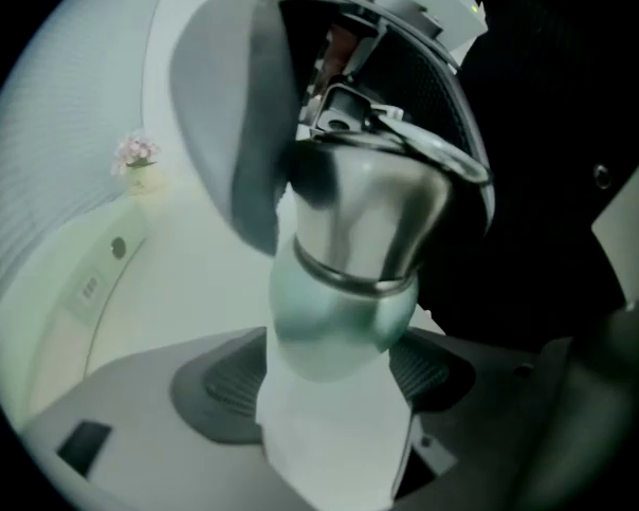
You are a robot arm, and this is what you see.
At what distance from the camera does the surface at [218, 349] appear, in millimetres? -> Approximately 53 mm
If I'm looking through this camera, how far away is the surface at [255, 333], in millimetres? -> Approximately 76 mm
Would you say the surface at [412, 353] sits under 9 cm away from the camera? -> Yes
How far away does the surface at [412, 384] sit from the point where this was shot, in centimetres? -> Approximately 5.5 cm
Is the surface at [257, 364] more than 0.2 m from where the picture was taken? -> No
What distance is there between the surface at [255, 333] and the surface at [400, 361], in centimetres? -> Approximately 7.8 cm
